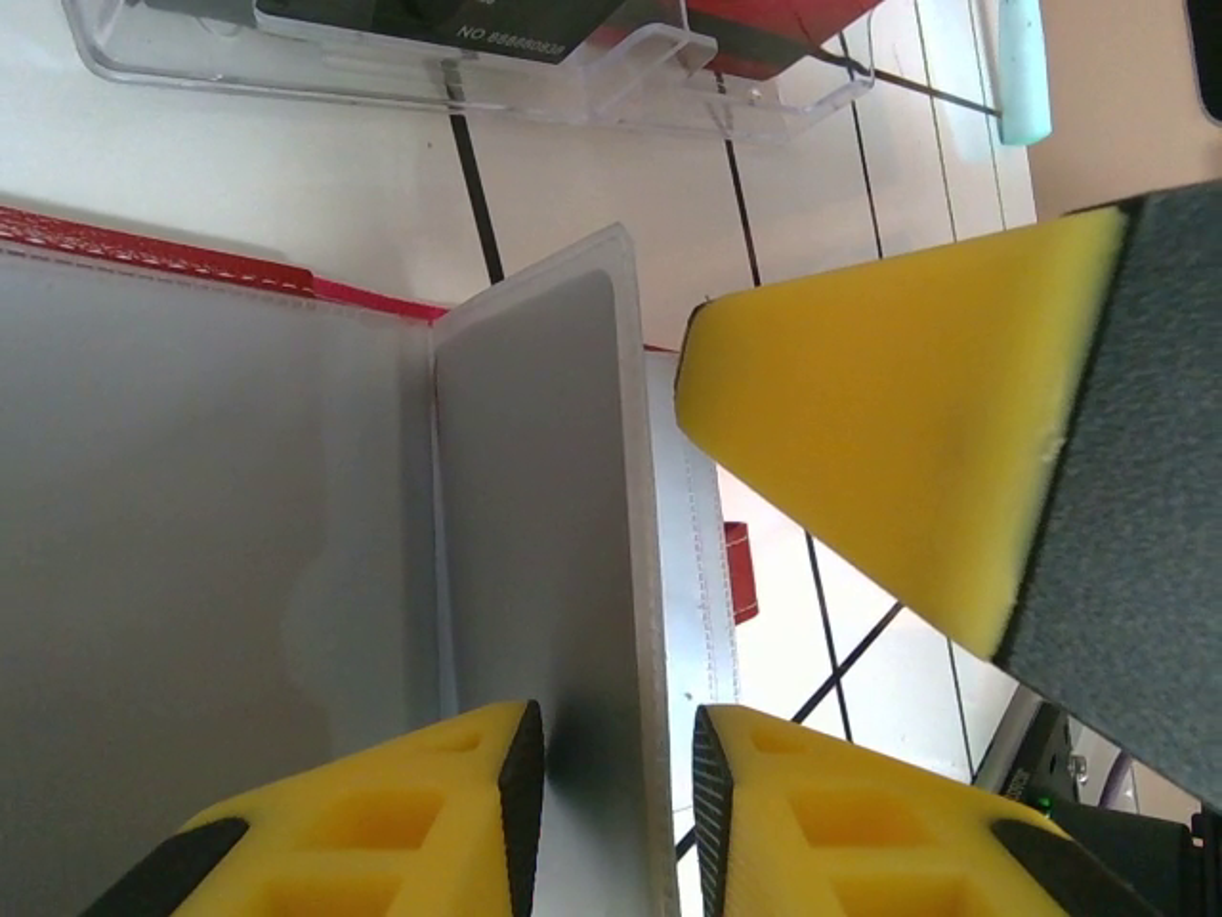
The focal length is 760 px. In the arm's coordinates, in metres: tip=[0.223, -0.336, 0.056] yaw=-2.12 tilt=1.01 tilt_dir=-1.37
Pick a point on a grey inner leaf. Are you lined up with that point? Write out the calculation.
Grey inner leaf: at (556, 575)
Spot straight below the gripper: (618, 738)
Offset right in the picture ≈ -0.005 m
Offset up in the picture ≈ 0.020 m
Picture right, in the arm's axes = (cos(yaw), sin(yaw)) = (cos(-2.12), sin(-2.12)) = (-0.522, -0.853)
Picture up, in the arm's axes = (-sin(yaw), cos(yaw)) = (0.853, -0.522)
Move = offset right · picture right + offset up · picture up = -0.005 · (-0.522, -0.853) + 0.020 · (0.853, -0.522) = (0.020, -0.006) m
New position = tip + move = (0.223, -0.336) + (0.020, -0.006) = (0.243, -0.342) m
Distance to move = √(0.020² + (-0.006)²) = 0.021 m
Lined up (within 0.02 m)? 0.021 ≥ 0.02, so no
